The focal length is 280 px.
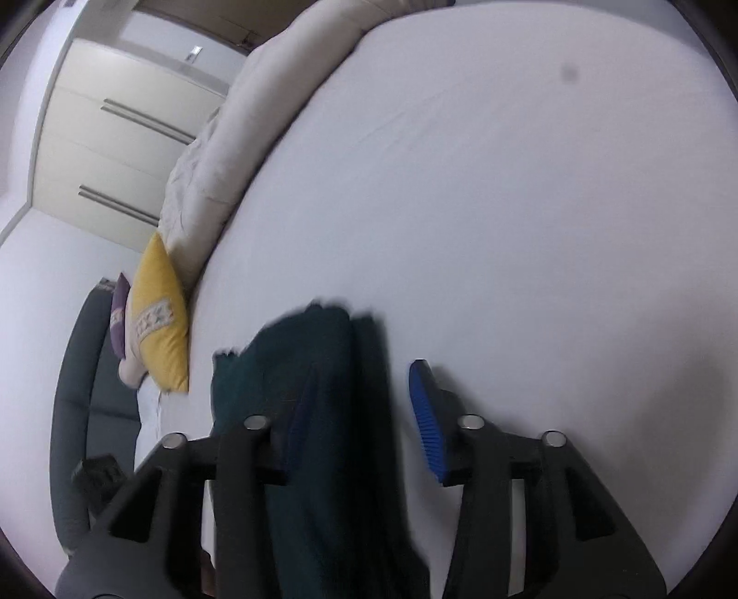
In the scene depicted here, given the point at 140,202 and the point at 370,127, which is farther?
the point at 140,202

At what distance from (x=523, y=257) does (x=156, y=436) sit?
1372mm

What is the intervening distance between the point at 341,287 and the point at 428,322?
0.083m

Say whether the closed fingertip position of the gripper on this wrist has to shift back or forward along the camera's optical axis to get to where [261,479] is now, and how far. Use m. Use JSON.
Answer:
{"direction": "back", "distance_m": 0.067}

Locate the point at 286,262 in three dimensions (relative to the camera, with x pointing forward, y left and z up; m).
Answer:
(0.291, 0.078, 0.036)

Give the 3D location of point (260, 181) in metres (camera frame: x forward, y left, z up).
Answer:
(0.501, 0.195, 0.225)

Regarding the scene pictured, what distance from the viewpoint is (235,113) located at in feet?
1.549

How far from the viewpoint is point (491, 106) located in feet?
0.462

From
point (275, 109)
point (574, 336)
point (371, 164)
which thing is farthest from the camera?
point (275, 109)

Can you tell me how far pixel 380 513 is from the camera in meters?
0.114

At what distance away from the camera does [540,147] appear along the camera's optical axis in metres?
0.113

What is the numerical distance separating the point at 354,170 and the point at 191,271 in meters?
0.675

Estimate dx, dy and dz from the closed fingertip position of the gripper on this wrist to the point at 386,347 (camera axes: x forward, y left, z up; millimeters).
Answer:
(33, -13, 8)

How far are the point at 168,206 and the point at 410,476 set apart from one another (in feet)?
3.445

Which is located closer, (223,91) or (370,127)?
(370,127)

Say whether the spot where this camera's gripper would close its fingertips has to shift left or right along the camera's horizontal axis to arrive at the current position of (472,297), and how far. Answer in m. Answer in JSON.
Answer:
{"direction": "right", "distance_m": 0.052}

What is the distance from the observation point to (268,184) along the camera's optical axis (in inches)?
17.39

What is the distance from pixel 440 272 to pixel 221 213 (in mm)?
631

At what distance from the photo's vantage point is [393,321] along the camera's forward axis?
0.534ft

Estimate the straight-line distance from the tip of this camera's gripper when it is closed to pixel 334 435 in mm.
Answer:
40

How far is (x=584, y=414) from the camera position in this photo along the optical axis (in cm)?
7.6

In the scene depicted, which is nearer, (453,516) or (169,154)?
(453,516)

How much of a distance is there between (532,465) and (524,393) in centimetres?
4.5

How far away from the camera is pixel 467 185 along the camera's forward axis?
145 millimetres

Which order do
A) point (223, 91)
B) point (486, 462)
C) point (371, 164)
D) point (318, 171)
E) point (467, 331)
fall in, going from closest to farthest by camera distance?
1. point (486, 462)
2. point (467, 331)
3. point (371, 164)
4. point (318, 171)
5. point (223, 91)

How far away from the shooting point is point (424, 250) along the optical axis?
15.9 cm

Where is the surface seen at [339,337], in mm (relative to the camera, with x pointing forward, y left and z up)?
(168, 13, -24)
